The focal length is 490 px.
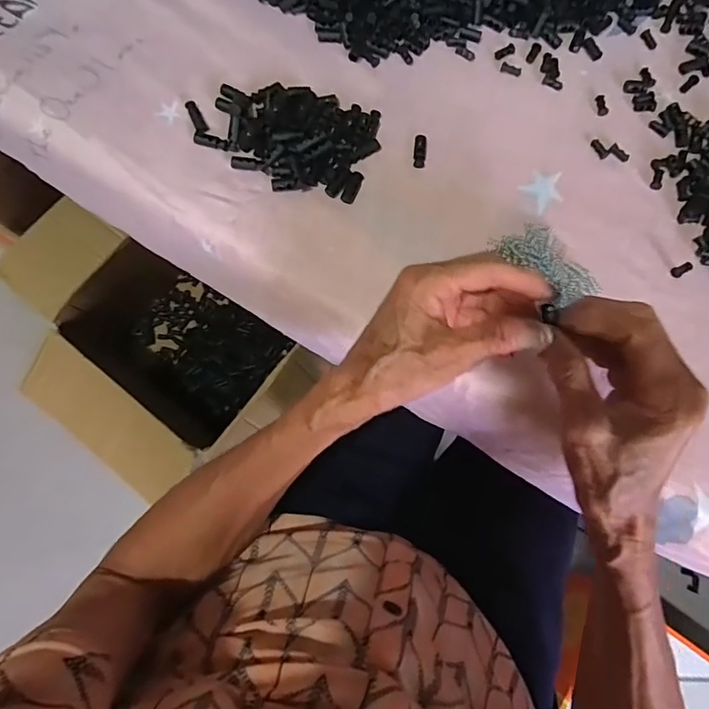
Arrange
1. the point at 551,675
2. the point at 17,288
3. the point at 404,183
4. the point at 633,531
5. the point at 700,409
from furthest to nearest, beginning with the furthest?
the point at 17,288, the point at 551,675, the point at 404,183, the point at 633,531, the point at 700,409

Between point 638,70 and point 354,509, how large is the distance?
17.73 inches

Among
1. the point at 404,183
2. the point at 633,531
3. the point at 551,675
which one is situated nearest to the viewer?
the point at 633,531

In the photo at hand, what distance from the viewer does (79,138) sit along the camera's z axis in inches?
14.57

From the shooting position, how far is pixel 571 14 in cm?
38.2

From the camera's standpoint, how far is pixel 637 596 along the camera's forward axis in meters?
0.279

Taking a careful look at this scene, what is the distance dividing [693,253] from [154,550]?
44.5 cm

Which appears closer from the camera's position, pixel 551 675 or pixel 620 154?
pixel 620 154

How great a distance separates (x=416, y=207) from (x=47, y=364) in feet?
2.070

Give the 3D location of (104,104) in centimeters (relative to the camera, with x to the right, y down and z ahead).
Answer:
(-19.4, -19.6, 37.4)

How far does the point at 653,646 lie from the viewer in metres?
0.289

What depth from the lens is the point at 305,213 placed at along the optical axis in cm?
36.2

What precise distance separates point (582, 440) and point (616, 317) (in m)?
0.067

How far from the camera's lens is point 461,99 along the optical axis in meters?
0.376

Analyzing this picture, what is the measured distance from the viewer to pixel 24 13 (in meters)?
0.391

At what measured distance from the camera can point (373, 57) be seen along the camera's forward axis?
38.2 centimetres

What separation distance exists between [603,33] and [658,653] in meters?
0.455

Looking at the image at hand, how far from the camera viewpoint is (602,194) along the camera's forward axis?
0.365 metres

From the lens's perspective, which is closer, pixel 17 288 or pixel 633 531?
pixel 633 531

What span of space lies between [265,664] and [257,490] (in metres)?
0.097

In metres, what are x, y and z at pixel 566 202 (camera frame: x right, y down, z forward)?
(0.165, -0.118, 0.365)

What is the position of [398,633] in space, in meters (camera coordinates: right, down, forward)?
(0.028, 0.171, 0.322)
